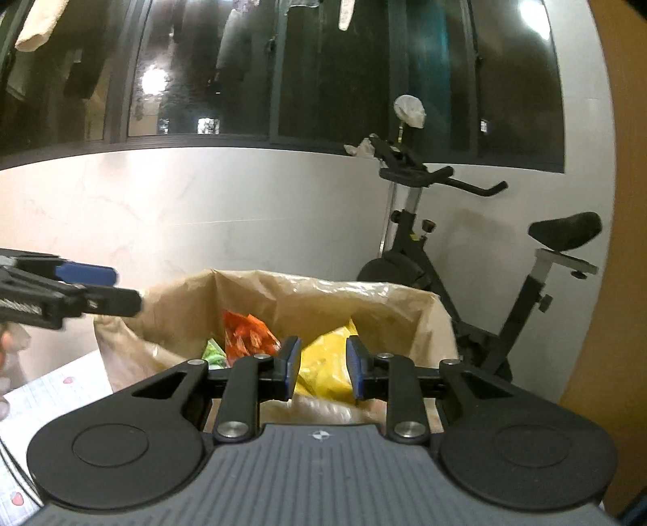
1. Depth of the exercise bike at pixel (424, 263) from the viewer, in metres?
I'd estimate 1.131 metres.
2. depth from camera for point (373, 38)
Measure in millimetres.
Somewhere near 1487 millimetres.
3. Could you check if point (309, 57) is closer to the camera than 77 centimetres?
No.
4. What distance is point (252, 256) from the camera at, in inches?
The depth is 51.3 inches.
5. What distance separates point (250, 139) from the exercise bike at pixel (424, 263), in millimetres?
The distance is about 951 millimetres.
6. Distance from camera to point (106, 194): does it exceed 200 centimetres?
No.
